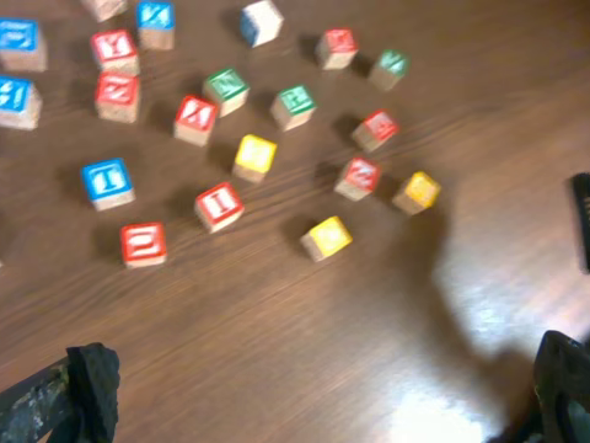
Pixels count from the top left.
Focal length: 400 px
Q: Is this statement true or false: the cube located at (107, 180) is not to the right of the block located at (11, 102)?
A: False.
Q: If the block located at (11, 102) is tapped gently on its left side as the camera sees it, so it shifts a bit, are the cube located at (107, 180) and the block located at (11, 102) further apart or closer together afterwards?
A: Closer together.
